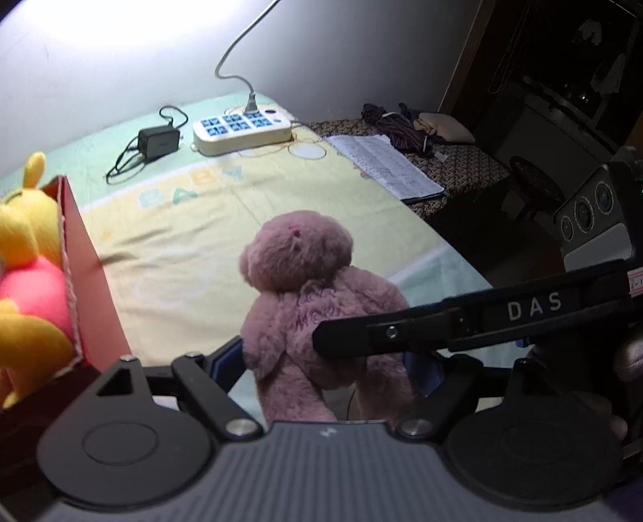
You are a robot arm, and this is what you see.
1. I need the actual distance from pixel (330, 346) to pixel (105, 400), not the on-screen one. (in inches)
3.8
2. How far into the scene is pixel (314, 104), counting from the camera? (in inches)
31.3
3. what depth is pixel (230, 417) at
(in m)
0.061
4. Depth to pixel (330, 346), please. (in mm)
132
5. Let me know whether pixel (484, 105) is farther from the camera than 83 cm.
Yes.
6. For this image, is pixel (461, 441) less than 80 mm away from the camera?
Yes.
